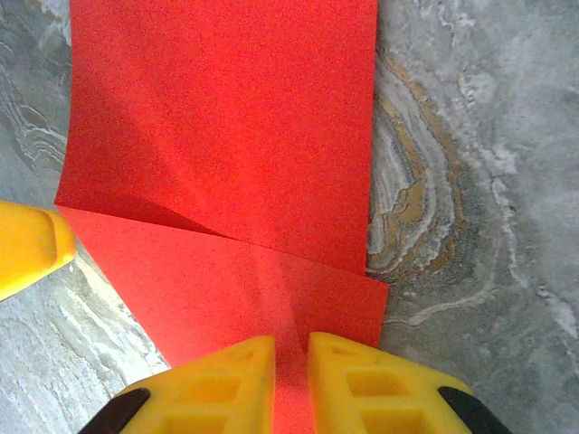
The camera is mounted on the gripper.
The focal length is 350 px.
(1) what's the in-plane offset to the paper at (213,189) from the tool tip's line
Answer in centimetres.
Solution: left by 2.2 cm, up by 3.7 cm
(2) distance from camera to the paper at (213,189)? Answer in centimetres.
Solution: around 9.9 cm
